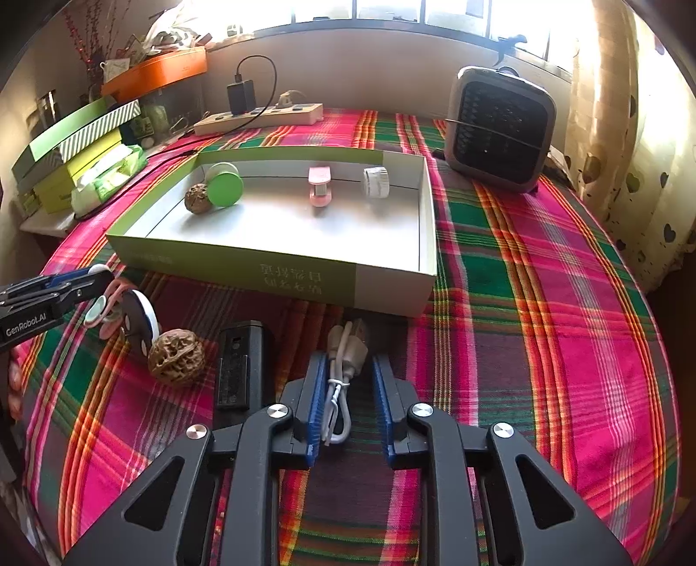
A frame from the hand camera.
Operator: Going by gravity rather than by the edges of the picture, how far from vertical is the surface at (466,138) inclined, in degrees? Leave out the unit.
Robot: 4
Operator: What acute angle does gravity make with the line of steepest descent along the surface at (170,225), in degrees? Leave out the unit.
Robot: 88
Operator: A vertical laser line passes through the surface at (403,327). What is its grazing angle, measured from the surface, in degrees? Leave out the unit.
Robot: 90
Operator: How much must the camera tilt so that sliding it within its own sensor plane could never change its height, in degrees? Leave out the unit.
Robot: 41
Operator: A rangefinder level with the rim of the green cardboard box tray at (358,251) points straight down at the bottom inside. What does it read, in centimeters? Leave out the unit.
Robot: 4
